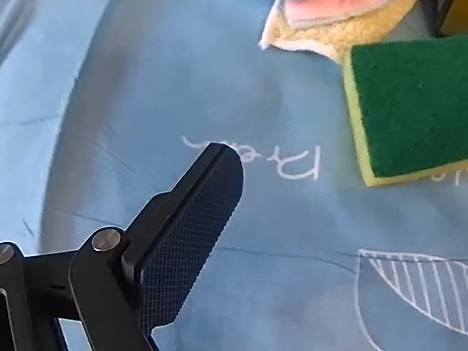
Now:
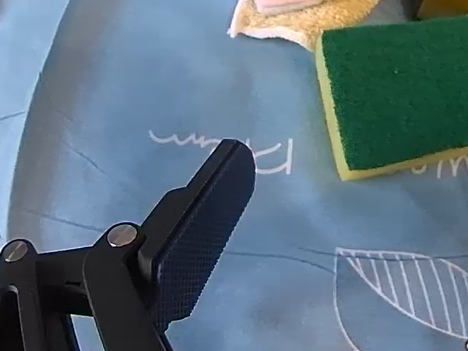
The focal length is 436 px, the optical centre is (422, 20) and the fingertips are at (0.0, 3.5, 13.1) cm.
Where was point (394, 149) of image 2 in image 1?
[416, 158]
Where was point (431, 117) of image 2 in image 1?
[451, 128]
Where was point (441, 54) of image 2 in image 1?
[462, 69]
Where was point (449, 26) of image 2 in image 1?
out of view
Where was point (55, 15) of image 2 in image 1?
[89, 23]
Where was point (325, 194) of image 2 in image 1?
[350, 199]
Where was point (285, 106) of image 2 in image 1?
[313, 116]
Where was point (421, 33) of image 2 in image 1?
[444, 49]
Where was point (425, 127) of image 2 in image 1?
[446, 138]
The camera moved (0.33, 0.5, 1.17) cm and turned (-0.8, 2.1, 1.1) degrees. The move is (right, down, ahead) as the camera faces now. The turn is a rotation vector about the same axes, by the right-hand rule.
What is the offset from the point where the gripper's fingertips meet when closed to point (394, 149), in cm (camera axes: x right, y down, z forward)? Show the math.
In image 1: (416, 158)
Lens distortion: small
Without the rotation = (416, 158) rotated by (0.8, -2.1, -1.1) degrees = (403, 152)
Parallax in x = 403 − 394 = 9 px, too small to triangulate
Estimated depth ≈ 16.7 cm
Right of the camera ≈ -1.1 cm
Down from the camera ≈ 5.1 cm
From the fingertips = (right, down, depth) − fingertips = (-1.1, 5.1, 16.7) − (0.0, 3.5, 13.1) = (-1.1, 1.6, 3.6) cm
Between the fingers? no
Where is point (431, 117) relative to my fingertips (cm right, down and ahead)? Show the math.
In image 1: (451, 128)
Lens distortion: small
Without the rotation = (451, 128) rotated by (0.8, -2.1, -1.1) degrees = (437, 121)
Parallax in x = 437 − 431 = 6 px, too small to triangulate
Estimated depth ≈ 17.7 cm
Right of the camera = (x − centre x) × depth ÷ focal length = (431 − 422) × 17.7 ÷ 436 = 0.4 cm
Down from the camera = (y − centre y) × depth ÷ focal length = (117 − 20) × 17.7 ÷ 436 = 3.9 cm
From the fingertips = (right, down, depth) − fingertips = (0.4, 3.9, 17.7) − (0.0, 3.5, 13.1) = (0.4, 0.4, 4.6) cm
Between the fingers? no
